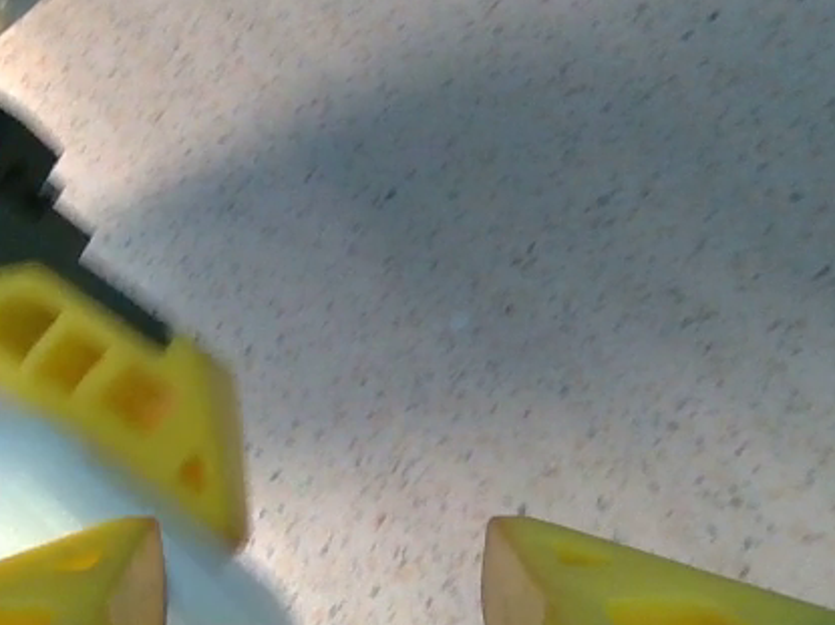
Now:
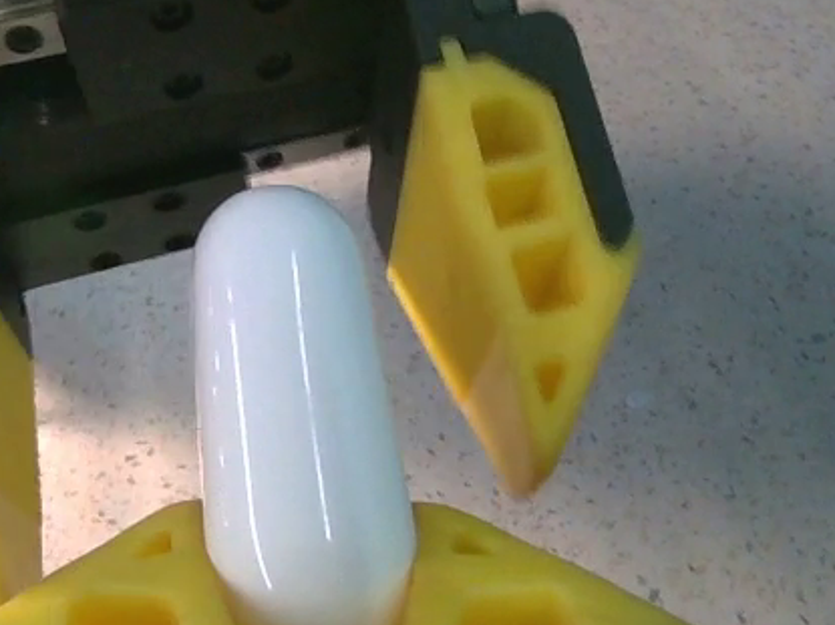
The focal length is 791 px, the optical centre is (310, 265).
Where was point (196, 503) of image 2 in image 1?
moved
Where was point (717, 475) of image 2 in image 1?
[547, 372]
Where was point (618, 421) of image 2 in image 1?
[447, 349]
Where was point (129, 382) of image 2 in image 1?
out of view
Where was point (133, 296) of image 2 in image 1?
out of view
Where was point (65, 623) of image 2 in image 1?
on the gripper
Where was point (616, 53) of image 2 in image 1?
out of view
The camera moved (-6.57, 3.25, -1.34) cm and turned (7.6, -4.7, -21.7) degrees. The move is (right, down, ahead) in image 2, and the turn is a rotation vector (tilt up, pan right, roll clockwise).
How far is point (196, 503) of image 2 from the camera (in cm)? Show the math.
In image 1: it moved, so can't triangulate
Estimated depth ≈ 9.0 cm
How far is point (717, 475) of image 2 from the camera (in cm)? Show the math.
In image 1: (547, 372)
Lens distortion: small
Without the rotation = (547, 372) rotated by (-7.6, 4.7, 21.7) degrees = (547, 582)
Parallax in x = 547 - 717 = -170 px
Pixels from centre = 547 - 310 = 237 px
Depth = (focal length × move right - pixels from centre × move ahead) / parallax = (791 × (-6.57) - 237 × (-1.34)) / (-170) = (-5196.87 - (-317.58)) / (-170) = -4879.29 / (-170) = 28.7 cm
